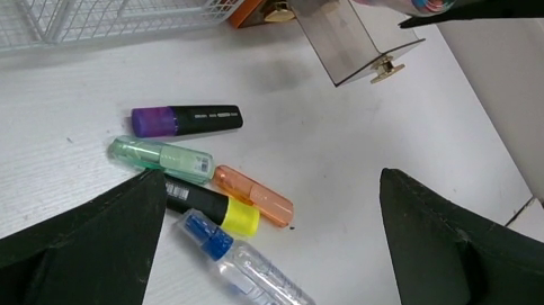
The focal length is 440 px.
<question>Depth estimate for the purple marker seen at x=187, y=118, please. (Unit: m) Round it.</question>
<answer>0.38 metres</answer>
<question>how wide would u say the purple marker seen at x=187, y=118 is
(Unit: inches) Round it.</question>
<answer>1 inch</answer>
